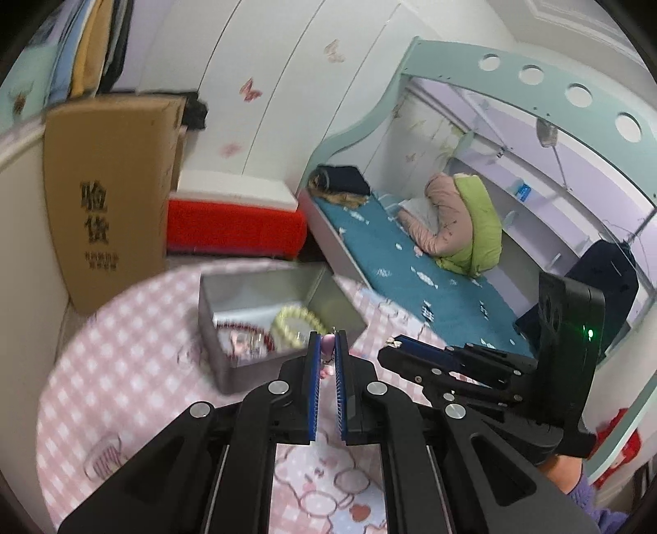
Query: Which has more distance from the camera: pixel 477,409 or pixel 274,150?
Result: Pixel 274,150
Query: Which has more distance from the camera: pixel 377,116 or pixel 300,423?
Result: Pixel 377,116
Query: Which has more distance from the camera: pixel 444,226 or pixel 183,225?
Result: Pixel 444,226
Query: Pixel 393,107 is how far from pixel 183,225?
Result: 1.43 meters
